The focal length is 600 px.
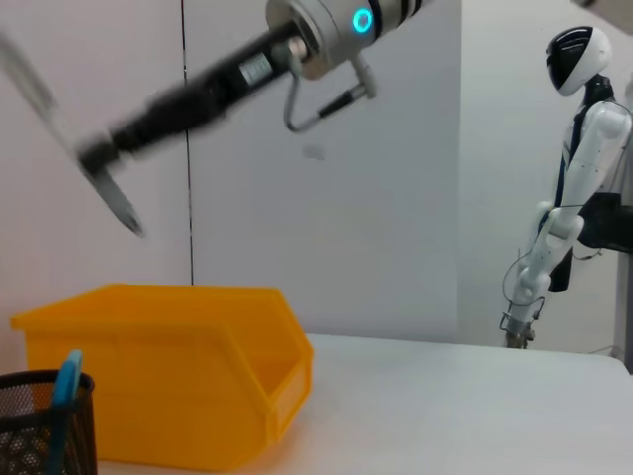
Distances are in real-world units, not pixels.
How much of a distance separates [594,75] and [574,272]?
75.9cm

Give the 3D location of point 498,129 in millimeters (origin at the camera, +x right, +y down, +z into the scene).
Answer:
(713, -420, 2292)

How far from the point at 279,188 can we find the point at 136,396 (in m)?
0.466

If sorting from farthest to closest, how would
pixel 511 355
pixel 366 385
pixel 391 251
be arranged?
pixel 391 251 → pixel 511 355 → pixel 366 385

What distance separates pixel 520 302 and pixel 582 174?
437mm

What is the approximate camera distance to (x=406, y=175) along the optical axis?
2.725ft

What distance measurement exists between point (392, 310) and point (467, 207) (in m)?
1.597

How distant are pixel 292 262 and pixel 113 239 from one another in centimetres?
25.9

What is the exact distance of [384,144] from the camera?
0.836 metres

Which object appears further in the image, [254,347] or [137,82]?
[137,82]

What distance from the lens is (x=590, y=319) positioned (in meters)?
2.313

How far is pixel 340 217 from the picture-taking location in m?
0.860

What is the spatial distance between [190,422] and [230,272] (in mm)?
461

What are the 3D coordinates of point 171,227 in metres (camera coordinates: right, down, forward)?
(-0.201, -0.019, 0.876)

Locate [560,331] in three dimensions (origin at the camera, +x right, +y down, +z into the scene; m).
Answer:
(0.967, 0.352, 2.351)

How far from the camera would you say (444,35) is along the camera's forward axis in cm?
80.6

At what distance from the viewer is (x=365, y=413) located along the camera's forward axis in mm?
578

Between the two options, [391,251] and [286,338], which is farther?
[391,251]

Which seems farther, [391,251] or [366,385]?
[391,251]

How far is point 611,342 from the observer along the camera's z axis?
7.551 feet

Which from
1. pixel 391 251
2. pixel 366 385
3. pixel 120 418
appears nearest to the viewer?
pixel 120 418

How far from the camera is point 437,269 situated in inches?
32.64

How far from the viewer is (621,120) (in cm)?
171.5
